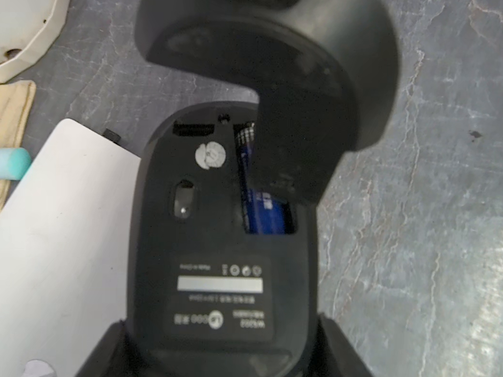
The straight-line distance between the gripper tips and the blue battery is 0.04 m.
